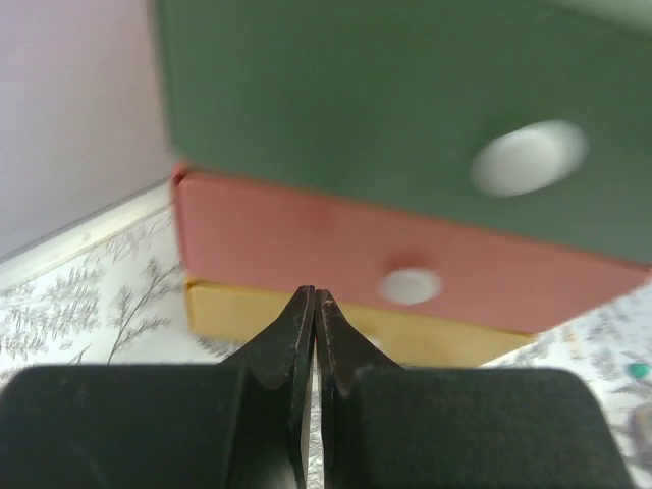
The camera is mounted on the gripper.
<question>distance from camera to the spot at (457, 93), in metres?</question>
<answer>0.094 m, roughly.</answer>
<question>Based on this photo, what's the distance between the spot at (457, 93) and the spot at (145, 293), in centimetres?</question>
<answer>About 22.2 cm apart.</answer>
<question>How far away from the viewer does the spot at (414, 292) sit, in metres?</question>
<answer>0.167 m, roughly.</answer>
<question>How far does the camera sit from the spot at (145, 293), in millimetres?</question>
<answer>Depth: 252 mm.</answer>
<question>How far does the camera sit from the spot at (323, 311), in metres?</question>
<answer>Its depth is about 0.114 m.</answer>
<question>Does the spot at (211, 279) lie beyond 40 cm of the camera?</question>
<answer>no</answer>
